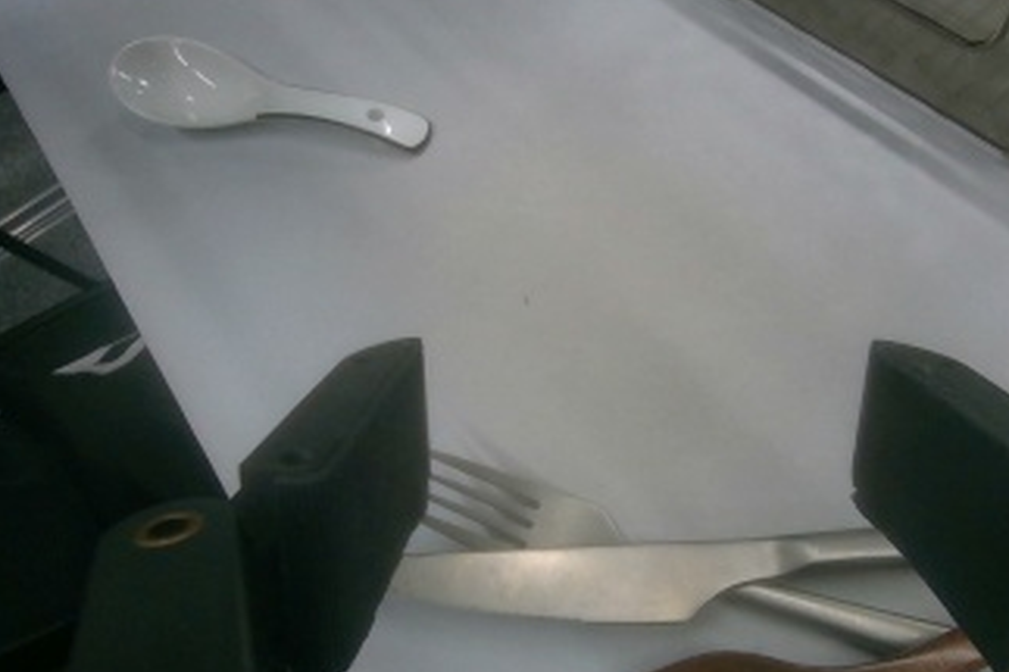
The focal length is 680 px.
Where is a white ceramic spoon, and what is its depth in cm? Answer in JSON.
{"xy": [182, 85], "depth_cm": 27.7}
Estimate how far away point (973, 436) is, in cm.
7.6
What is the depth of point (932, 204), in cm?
22.7
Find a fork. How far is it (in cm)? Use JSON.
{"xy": [523, 514], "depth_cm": 19.1}
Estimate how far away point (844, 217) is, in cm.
22.8
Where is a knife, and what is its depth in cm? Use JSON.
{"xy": [616, 582], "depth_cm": 17.6}
